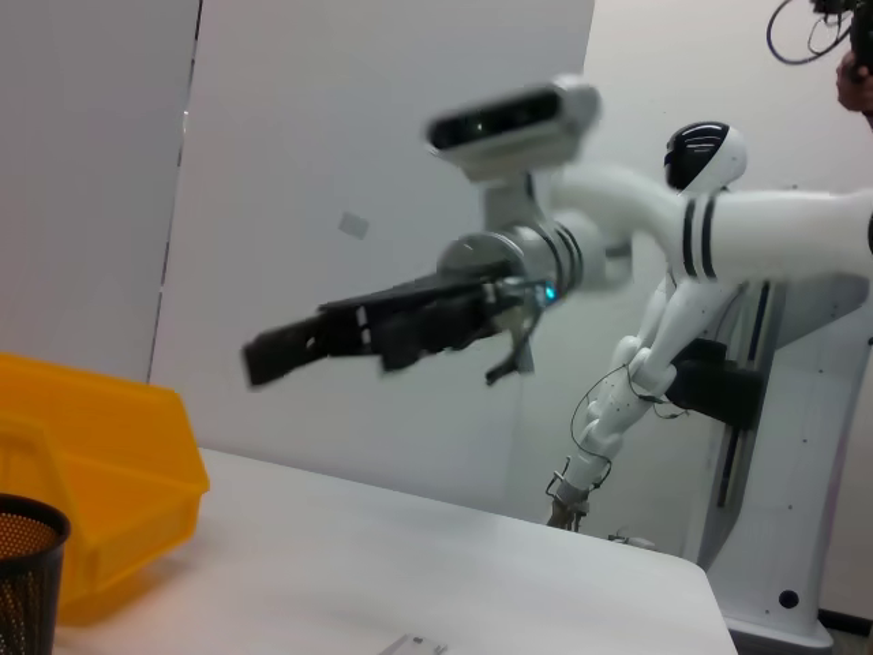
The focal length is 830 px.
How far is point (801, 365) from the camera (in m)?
2.063
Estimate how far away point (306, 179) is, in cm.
87.0
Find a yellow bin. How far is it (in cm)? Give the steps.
Position in the image: (83, 464)
Edge pixels: (105, 375), (105, 617)
Size in the image = 617 - 375 = 242 px
Physical size ≈ 16.5 cm
Distance from the camera = focal length · physical size / size in the image = 830 · 16.5 / 242 = 56.6 cm
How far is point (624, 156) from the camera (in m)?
2.578
